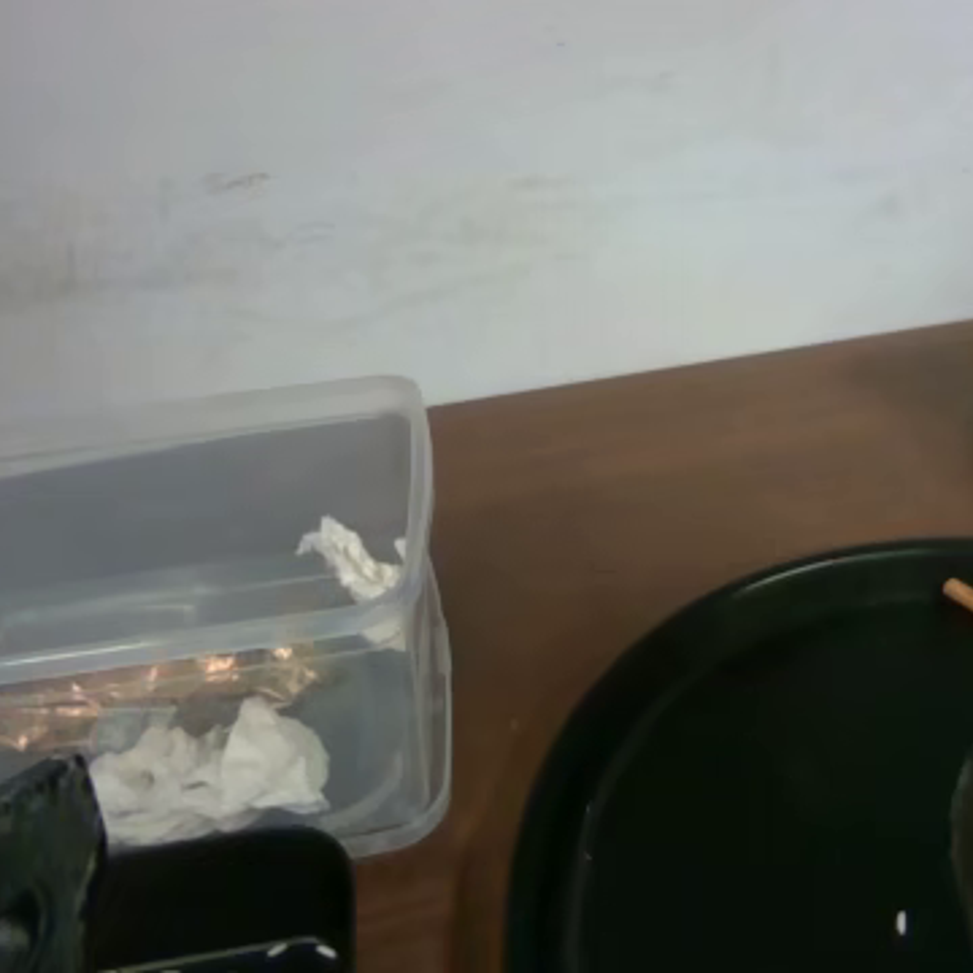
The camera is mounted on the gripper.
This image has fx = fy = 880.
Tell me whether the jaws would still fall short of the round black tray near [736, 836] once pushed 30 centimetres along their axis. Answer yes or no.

no

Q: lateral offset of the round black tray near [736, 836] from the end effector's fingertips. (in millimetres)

right 69 millimetres

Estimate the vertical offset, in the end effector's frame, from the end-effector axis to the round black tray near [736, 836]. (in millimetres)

down 160 millimetres

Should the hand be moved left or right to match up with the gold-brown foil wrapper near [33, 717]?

left

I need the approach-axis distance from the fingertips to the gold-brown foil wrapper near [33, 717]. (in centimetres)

approximately 17.2 centimetres

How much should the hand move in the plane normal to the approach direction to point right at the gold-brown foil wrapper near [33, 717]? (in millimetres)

left 177 millimetres, then down 138 millimetres

